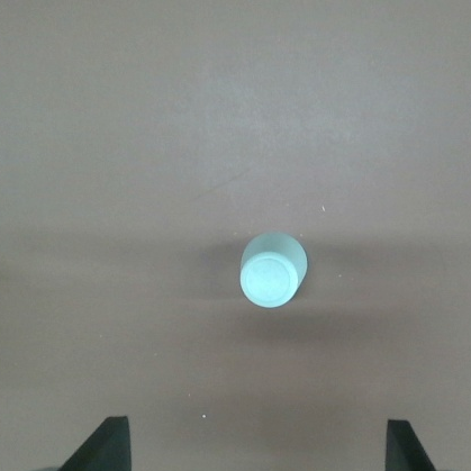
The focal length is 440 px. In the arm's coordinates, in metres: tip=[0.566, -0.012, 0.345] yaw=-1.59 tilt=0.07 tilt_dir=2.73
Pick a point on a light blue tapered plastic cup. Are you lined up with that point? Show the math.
Light blue tapered plastic cup: at (274, 263)
Where the gripper would land: (285, 283)
Offset right in the image ≈ -0.010 m
Offset up in the image ≈ 0.020 m
Image right, in the arm's axes = (cos(yaw), sin(yaw)) = (cos(-1.59), sin(-1.59)) = (-0.019, -1.000)
Image up, in the arm's axes = (-sin(yaw), cos(yaw)) = (1.000, -0.019)
Move = offset right × image right + offset up × image up = -0.010 × (-0.019, -1.000) + 0.020 × (1.000, -0.019) = (0.020, 0.010) m
Goal = tip + move = (0.566, -0.012) + (0.020, 0.010) = (0.586, -0.002) m
Length of the move = √(0.020² + 0.010²) = 0.022 m
Lined up (within 0.02 m)? 0.022 ≥ 0.02, so no
